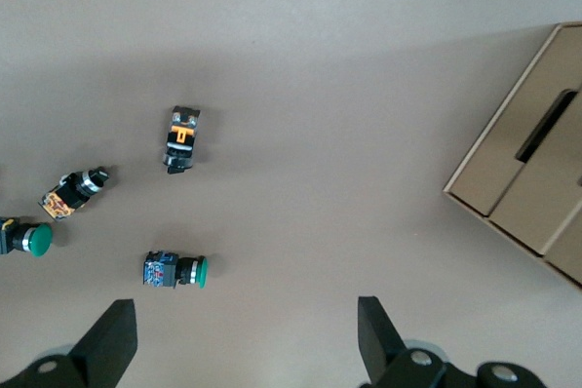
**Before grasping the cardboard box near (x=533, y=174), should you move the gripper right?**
yes

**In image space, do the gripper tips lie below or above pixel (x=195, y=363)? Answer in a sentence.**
The gripper tips appear above pixel (x=195, y=363) in the image.

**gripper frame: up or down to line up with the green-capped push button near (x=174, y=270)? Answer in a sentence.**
For pointing at the green-capped push button near (x=174, y=270), the required vertical shift in the tool frame is down.

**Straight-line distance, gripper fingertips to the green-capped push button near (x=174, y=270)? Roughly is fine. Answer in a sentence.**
The distance separating the green-capped push button near (x=174, y=270) from the fingertips is 34 centimetres.

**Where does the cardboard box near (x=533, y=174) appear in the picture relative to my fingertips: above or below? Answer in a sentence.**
The cardboard box near (x=533, y=174) appears above the fingertips in the picture.

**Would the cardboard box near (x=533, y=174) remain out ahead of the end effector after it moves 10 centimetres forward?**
yes

